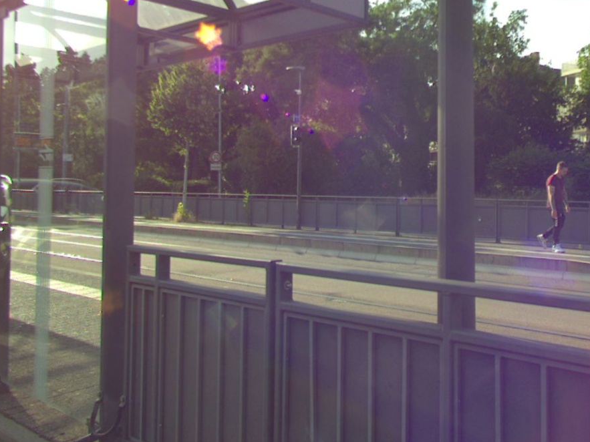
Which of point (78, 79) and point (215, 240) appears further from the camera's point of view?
point (215, 240)

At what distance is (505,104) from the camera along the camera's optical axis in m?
31.8

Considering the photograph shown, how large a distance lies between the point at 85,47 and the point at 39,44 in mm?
3451

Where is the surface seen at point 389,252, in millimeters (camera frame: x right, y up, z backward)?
(1900, -600, -13364)

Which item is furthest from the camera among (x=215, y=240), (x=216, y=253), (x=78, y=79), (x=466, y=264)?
(x=215, y=240)

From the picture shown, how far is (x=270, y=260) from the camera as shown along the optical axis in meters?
14.1

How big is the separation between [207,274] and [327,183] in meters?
28.4

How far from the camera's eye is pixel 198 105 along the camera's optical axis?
70.3ft

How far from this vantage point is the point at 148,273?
11.9 meters

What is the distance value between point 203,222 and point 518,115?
1666cm

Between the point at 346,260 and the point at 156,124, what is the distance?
10.7 m

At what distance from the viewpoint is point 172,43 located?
19.3ft

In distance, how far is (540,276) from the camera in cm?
1090

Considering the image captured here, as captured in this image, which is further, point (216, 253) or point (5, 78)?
point (216, 253)

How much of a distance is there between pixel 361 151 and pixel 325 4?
27.7 m

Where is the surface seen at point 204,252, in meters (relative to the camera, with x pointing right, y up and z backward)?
(-2.13, -0.71, -16.35)

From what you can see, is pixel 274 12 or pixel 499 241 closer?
pixel 274 12

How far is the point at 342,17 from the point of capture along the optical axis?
443 cm

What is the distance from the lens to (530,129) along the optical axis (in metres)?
30.1

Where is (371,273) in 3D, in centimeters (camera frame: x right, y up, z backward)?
(138, -90, -1184)

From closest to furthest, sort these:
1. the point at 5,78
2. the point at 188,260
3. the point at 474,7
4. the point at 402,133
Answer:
the point at 474,7
the point at 5,78
the point at 188,260
the point at 402,133

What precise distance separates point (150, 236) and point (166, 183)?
24798 millimetres

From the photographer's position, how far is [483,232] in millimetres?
14939
